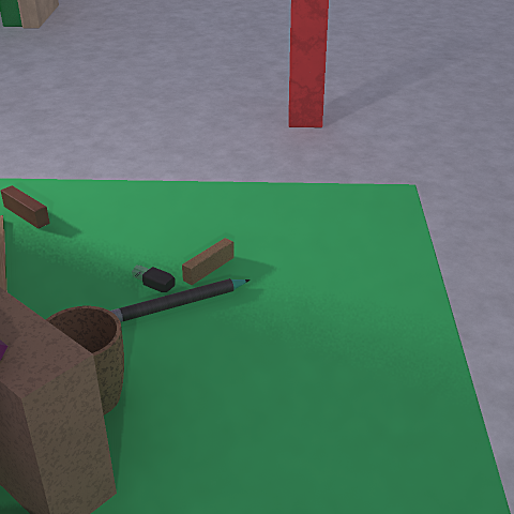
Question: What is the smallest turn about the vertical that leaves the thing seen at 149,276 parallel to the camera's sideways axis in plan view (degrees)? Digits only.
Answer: 33

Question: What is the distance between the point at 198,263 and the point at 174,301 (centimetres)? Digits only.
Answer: 5

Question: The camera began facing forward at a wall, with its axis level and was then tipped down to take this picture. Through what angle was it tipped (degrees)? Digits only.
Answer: 35

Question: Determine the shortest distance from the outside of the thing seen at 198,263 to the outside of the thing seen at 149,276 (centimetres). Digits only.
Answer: 1

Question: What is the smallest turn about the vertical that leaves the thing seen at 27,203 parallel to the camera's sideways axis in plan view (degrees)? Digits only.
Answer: 43

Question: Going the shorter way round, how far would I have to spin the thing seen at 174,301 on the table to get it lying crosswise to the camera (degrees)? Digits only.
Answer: 25

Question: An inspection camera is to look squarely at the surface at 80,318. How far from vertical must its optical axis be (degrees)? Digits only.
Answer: 89

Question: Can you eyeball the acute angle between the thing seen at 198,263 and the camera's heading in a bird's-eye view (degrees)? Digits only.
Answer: 40

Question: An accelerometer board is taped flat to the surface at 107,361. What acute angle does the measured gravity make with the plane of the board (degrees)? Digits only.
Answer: 1

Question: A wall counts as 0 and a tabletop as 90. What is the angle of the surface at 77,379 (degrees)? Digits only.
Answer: 0

